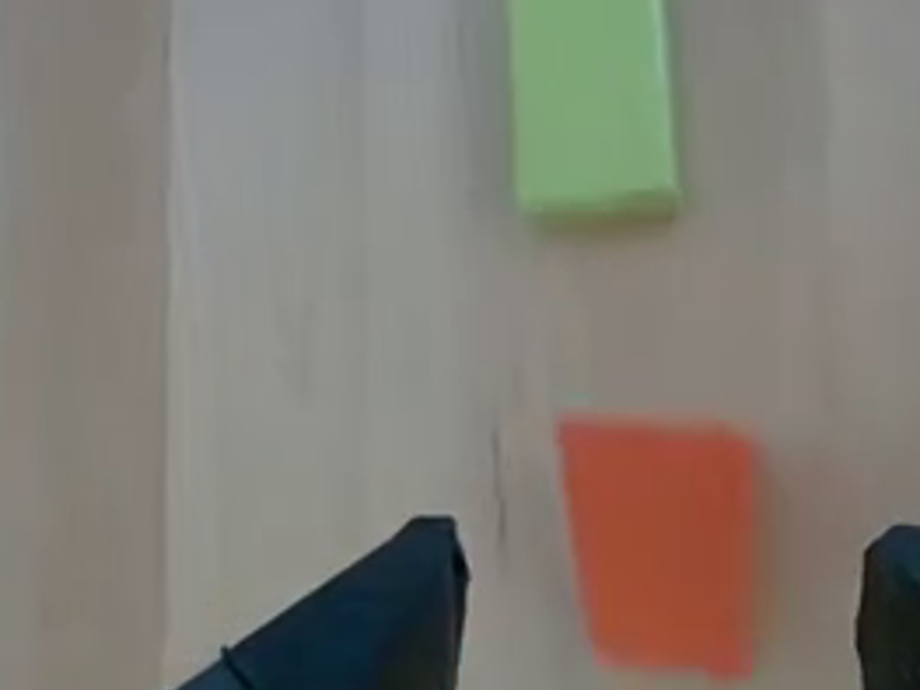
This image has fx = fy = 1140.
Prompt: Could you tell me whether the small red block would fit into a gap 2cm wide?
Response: nope

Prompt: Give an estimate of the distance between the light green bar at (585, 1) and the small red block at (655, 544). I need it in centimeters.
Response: Looks like 10cm.

